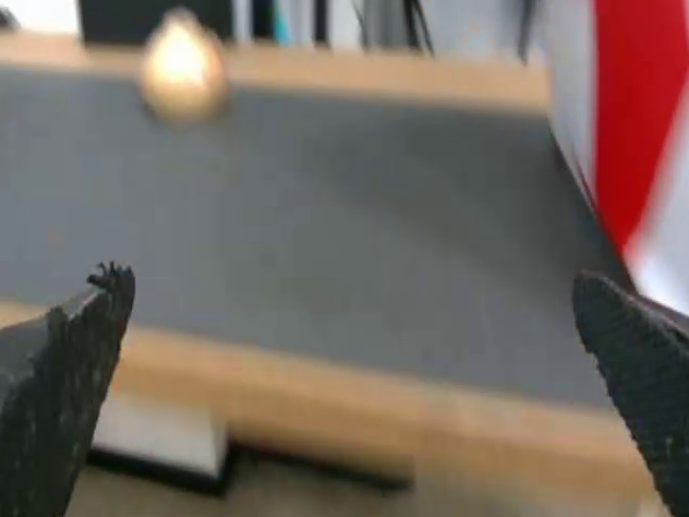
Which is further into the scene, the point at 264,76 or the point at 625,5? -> The point at 264,76.
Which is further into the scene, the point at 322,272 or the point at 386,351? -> The point at 322,272.
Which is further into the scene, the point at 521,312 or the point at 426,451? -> The point at 521,312.
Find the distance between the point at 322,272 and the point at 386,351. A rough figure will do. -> 7 cm.
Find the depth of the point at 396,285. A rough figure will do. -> 28 cm.
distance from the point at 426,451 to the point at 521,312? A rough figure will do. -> 8 cm.
